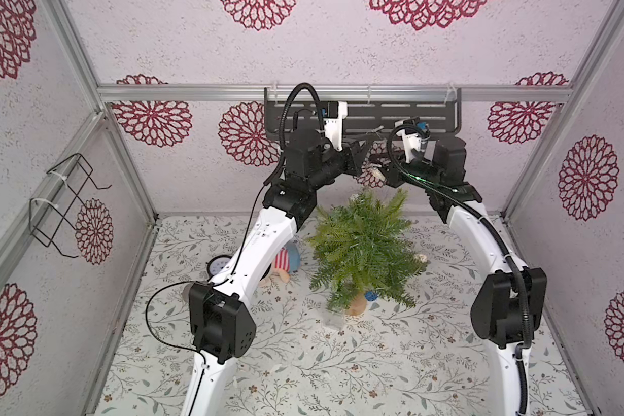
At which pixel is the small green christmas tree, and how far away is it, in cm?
(362, 247), 76.4 cm
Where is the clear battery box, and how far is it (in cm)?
(328, 318), 96.2 cm
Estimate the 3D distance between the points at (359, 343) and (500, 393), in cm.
36.9
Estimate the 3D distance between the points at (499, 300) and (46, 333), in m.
0.887
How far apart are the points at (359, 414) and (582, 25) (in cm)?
100.9
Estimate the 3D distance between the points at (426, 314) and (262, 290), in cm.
45.0
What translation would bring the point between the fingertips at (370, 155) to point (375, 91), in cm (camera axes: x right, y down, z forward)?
1.5, -16.5, 2.8
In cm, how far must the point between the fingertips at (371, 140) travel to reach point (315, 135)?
18.7
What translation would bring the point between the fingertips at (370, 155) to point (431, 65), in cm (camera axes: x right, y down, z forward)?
14.8, -22.0, 0.6
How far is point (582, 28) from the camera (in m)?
0.854
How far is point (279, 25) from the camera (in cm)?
84.3
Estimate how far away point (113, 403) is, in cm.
86.4
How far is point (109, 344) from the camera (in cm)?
99.7
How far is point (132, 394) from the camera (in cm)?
87.3
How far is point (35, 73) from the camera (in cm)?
76.5
